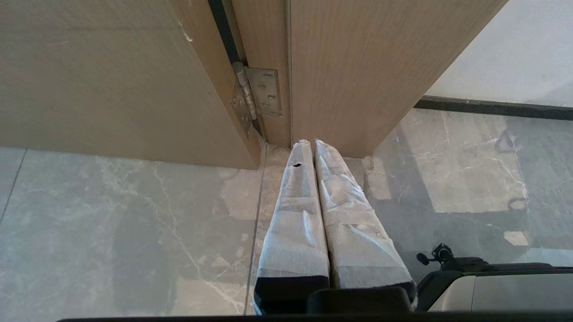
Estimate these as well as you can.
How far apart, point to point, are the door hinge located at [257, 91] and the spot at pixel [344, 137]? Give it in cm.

22.0 cm

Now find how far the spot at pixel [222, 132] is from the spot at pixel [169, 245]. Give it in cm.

34.4 cm

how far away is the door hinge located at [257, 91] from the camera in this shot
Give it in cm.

46.8 cm

